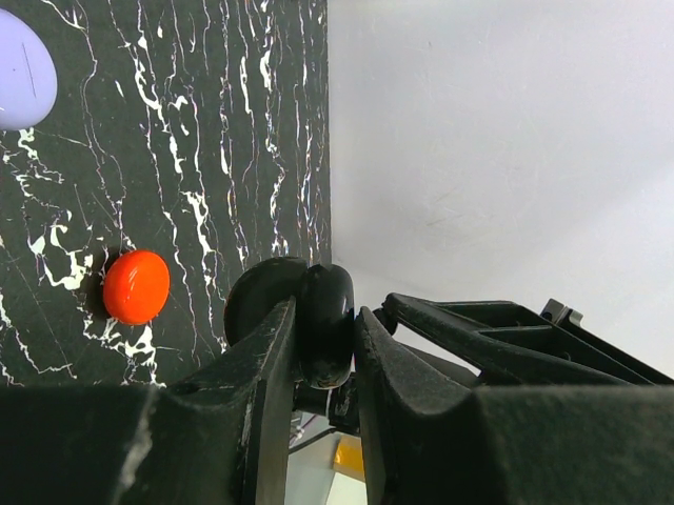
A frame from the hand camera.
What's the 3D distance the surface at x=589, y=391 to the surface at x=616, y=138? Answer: 28.8 inches.
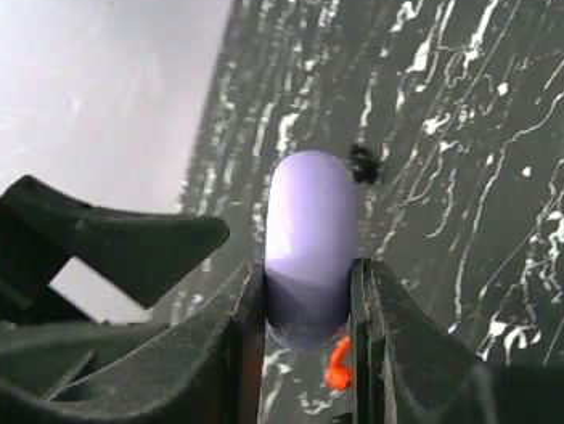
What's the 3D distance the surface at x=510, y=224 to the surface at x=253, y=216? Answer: 12.6 inches.
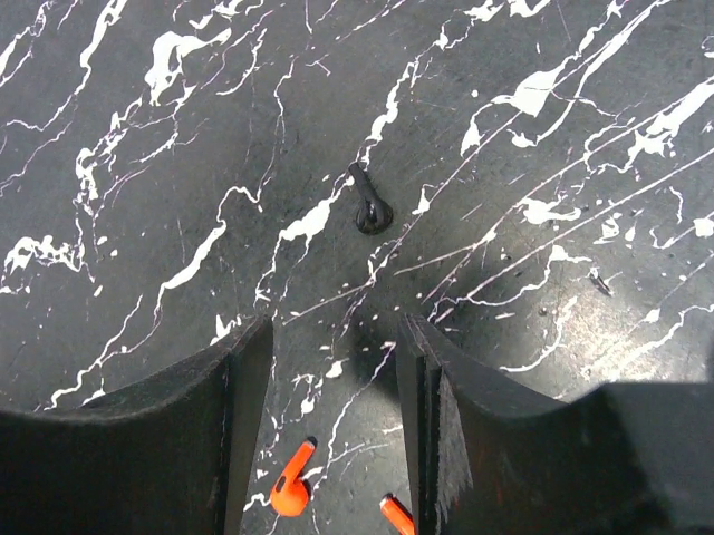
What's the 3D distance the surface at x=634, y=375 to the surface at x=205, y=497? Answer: 6.0 inches.
